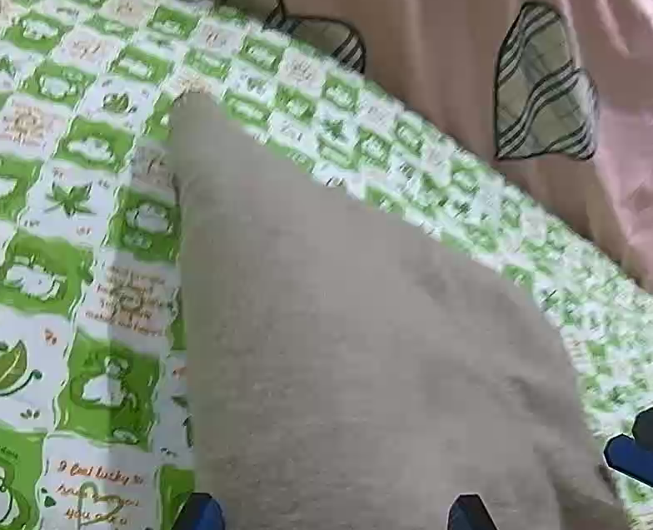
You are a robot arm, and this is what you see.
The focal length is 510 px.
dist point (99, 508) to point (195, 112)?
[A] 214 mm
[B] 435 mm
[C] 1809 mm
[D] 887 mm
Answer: A
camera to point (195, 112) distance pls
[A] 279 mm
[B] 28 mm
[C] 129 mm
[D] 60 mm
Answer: A
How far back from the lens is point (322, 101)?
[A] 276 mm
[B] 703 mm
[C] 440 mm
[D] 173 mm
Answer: C
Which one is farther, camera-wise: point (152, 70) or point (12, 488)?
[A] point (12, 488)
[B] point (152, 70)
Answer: B
